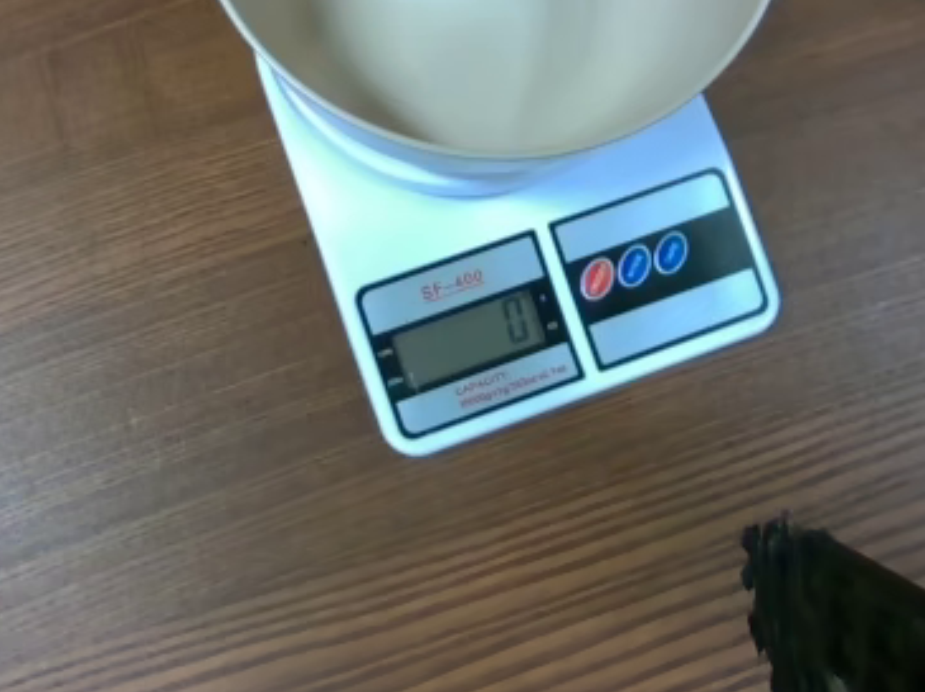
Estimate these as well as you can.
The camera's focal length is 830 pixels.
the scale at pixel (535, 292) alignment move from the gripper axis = 52 mm to the right, then 62 mm down
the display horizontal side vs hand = Right
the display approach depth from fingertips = 180 mm
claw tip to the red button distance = 214 mm
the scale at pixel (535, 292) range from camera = 291 mm
